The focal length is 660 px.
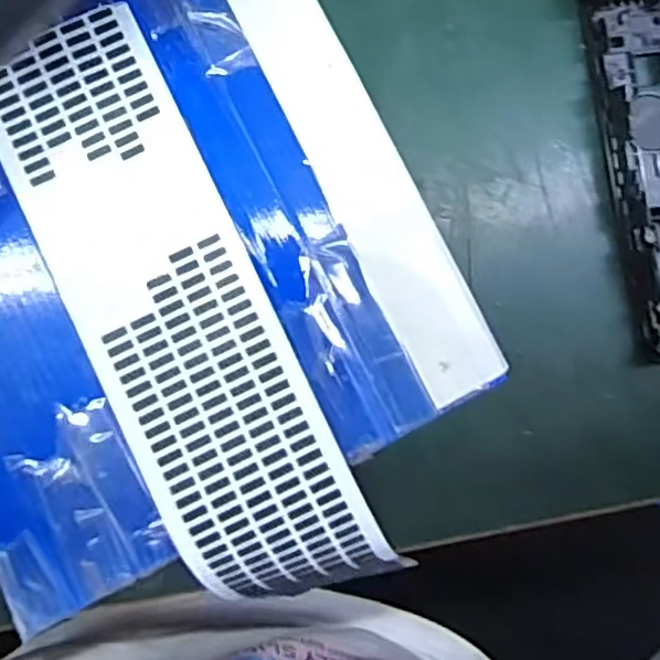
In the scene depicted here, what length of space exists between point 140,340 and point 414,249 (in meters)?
0.104

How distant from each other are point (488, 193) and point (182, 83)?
0.124 meters

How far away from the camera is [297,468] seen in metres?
0.245

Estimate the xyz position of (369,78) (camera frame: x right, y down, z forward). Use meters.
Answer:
(0.015, -0.096, 0.240)

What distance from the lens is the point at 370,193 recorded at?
0.796 ft

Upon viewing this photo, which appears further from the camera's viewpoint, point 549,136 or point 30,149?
point 549,136

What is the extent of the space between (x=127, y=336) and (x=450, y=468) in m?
0.129

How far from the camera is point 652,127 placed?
251 millimetres

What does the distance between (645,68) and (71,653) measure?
329 millimetres

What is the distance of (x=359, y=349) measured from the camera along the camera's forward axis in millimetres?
247

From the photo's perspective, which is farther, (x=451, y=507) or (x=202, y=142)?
(x=451, y=507)

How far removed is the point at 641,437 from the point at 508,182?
10.8 centimetres

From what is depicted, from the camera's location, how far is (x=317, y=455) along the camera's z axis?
24.5 cm

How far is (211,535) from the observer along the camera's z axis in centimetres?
24.8

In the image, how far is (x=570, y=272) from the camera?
26.3 centimetres

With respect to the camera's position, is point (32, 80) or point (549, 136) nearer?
point (32, 80)

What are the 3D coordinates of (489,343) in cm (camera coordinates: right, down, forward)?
(5.8, 0.2, 25.3)

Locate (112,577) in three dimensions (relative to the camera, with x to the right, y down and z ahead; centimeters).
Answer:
(-7.6, 8.2, 24.8)

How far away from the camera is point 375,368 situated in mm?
248

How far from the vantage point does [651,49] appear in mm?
248

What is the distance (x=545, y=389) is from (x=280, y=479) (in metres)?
0.105
